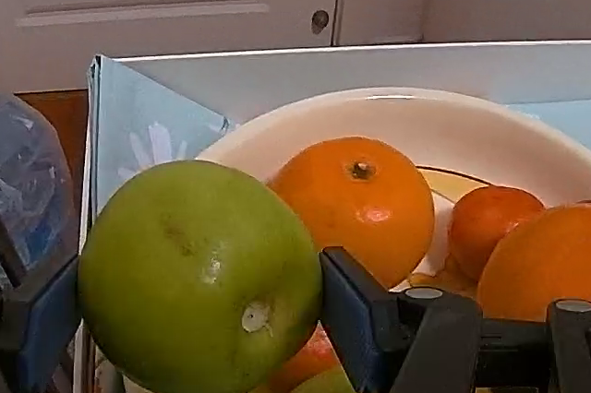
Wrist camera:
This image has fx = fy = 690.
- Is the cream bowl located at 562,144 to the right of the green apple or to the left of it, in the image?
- Right.
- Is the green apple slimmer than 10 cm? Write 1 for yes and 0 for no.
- 1
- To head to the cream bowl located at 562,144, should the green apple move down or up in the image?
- Up.
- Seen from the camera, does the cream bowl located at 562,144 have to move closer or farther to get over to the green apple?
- Closer.
